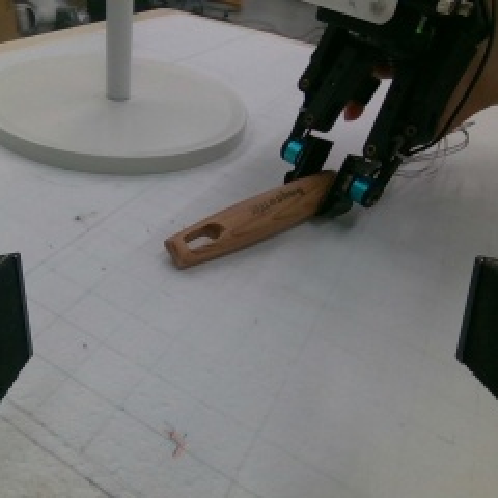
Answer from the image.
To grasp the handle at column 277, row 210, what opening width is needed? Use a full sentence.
The real width of the handle at column 277, row 210 is roughly 24 millimetres.
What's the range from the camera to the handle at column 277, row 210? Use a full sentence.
The handle at column 277, row 210 appears at a camera distance of 252 millimetres.
